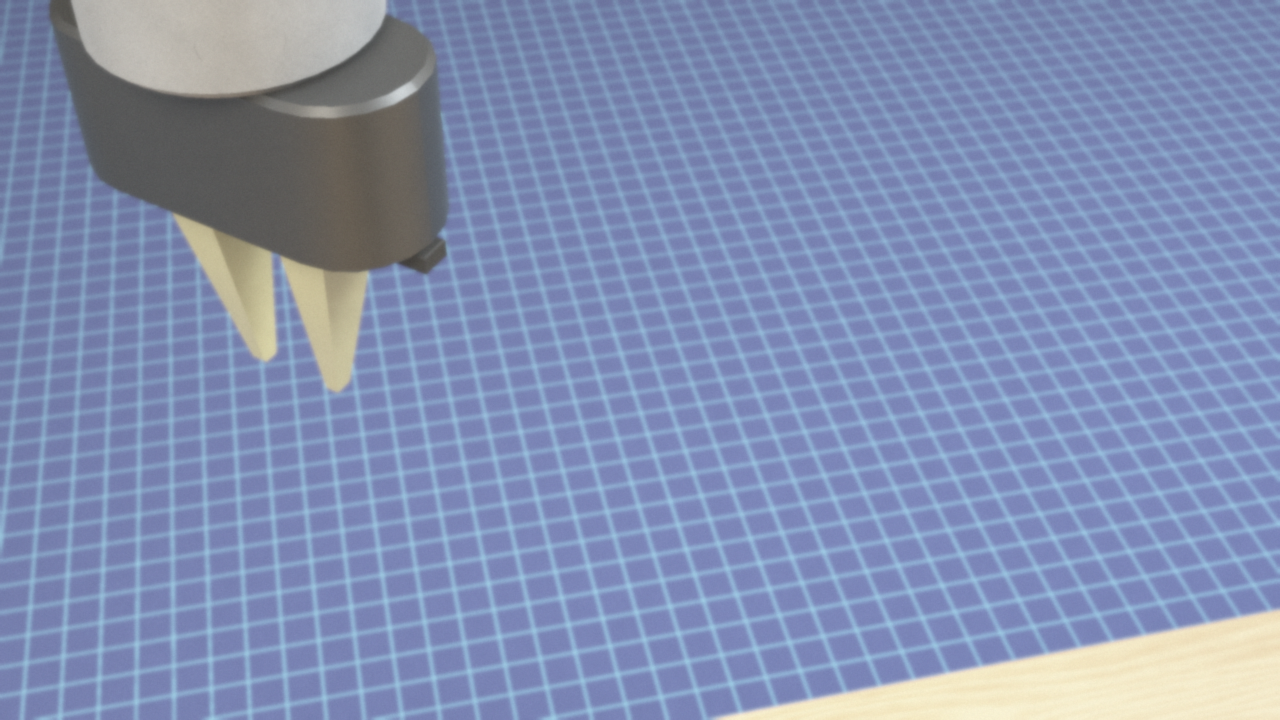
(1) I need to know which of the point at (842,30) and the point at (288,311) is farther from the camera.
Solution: the point at (842,30)
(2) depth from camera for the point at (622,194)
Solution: about 6.3 feet
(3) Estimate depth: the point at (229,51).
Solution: about 1.1 feet
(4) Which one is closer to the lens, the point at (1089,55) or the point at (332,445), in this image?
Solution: the point at (332,445)
